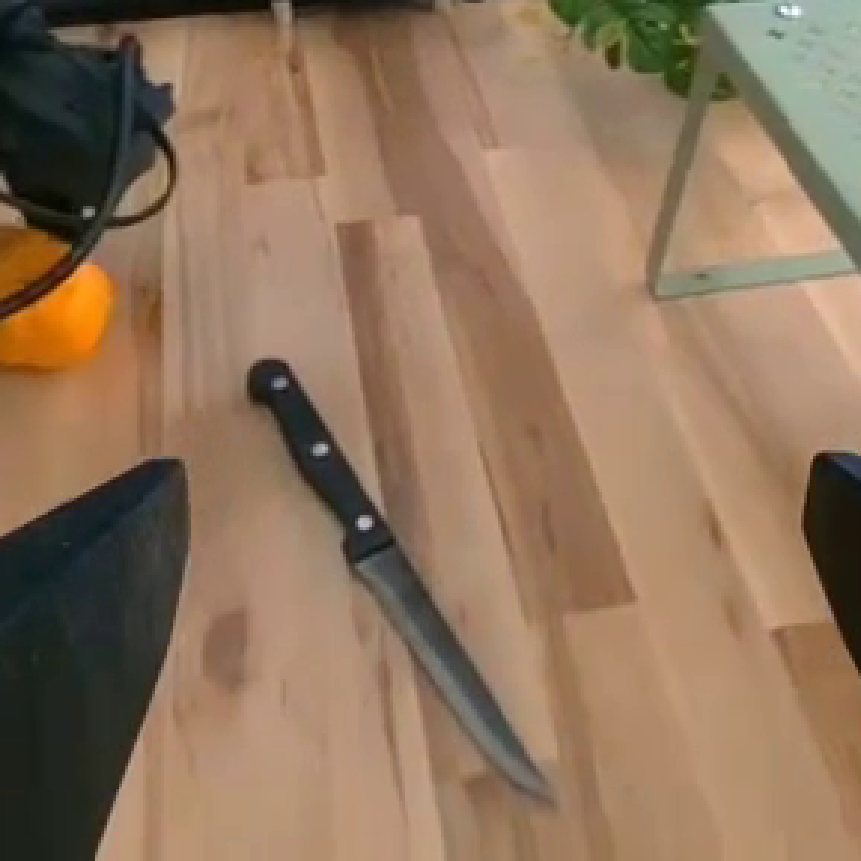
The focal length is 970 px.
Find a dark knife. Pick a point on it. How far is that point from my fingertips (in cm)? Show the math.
Where the fingertips would meet: pixel (517, 492), depth: about 10.9 cm
Dark knife: pixel (379, 567), depth: about 36.6 cm
Ahead = object depth - fingertip depth = 36.6 - 10.9 = 25.7 cm
Right of the fingertips: about -2.7 cm
Down from the fingertips: about 7.2 cm
Straight-line distance = sqrt(ahead^2 + right^2 + down^2) = sqrt(25.7^2 + (-2.7)^2 + 7.2^2) = 26.8 cm
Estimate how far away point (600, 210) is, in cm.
51.4
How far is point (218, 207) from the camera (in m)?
0.513
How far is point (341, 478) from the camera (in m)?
0.387
